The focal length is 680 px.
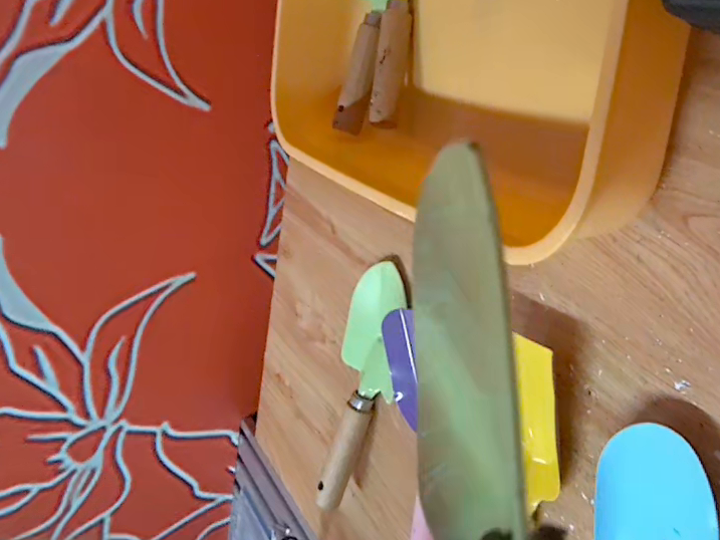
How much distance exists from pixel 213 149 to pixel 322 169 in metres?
0.291

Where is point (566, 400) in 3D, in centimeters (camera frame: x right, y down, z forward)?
(11.7, 6.8, 37.4)

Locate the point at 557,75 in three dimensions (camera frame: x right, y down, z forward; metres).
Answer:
(0.113, -0.104, 0.364)

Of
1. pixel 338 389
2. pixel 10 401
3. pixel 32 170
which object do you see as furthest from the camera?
pixel 10 401

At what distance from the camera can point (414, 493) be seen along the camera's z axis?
0.524 metres

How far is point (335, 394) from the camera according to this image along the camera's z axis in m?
0.635

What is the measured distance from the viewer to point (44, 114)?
0.659 metres

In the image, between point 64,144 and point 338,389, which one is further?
point 64,144

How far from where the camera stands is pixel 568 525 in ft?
1.241

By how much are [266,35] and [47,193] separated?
238 millimetres

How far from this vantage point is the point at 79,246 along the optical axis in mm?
711

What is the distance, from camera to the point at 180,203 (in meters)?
0.737

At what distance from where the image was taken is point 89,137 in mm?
681

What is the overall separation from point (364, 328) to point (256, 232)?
0.256 meters

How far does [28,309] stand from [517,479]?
2.264ft

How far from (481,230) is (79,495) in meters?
0.782

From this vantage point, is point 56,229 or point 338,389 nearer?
point 338,389

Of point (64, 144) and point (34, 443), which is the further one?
point (34, 443)

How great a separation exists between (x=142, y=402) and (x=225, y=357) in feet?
0.284

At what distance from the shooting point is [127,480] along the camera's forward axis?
0.816m

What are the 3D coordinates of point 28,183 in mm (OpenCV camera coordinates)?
(-276, -76, 673)

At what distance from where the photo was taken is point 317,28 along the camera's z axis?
0.546 m

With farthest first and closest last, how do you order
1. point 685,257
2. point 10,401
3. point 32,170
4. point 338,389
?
1. point 10,401
2. point 32,170
3. point 338,389
4. point 685,257
